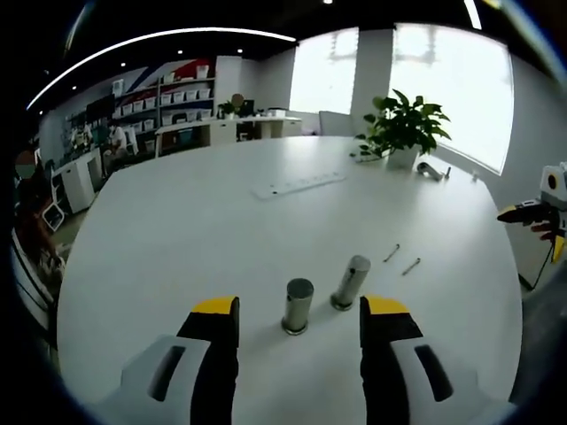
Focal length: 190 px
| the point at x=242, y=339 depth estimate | 14 centimetres. |
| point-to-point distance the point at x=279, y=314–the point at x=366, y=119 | 83 centimetres. |
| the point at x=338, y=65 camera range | 246 centimetres. |
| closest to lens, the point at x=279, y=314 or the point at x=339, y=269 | The point at x=279, y=314. |
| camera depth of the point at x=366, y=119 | 72 centimetres. |
